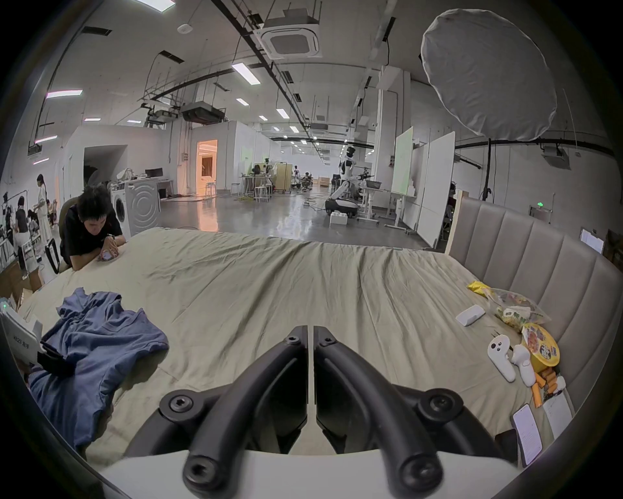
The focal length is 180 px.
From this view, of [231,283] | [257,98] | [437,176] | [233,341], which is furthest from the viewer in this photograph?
[257,98]

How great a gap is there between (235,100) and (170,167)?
3.665m

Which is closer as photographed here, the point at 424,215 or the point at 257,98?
the point at 424,215

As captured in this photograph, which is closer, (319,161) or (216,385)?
(216,385)

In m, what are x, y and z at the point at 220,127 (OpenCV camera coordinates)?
(-3.537, -4.703, 5.528)

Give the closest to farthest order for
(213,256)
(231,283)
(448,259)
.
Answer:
(231,283) < (213,256) < (448,259)

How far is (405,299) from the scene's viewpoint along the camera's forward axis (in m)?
0.504

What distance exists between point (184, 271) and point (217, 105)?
792.4 cm

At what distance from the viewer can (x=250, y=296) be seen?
0.467 metres

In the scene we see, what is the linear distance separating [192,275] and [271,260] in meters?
0.291

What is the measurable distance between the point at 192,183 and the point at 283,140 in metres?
4.023

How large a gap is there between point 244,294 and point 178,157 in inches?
308.59

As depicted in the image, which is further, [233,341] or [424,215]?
[424,215]

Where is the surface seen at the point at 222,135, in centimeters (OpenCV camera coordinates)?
(-343.4, -437.9, 563.5)

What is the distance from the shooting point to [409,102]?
415.4cm

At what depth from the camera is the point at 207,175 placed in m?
6.403

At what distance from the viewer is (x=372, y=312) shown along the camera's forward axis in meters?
0.449

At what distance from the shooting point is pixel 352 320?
417 millimetres

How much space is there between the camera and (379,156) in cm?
492.5

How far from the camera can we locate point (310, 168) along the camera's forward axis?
21.324 ft

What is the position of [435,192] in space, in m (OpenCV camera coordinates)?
(1.918, -0.883, 2.359)

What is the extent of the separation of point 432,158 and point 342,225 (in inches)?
80.60

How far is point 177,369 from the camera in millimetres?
226
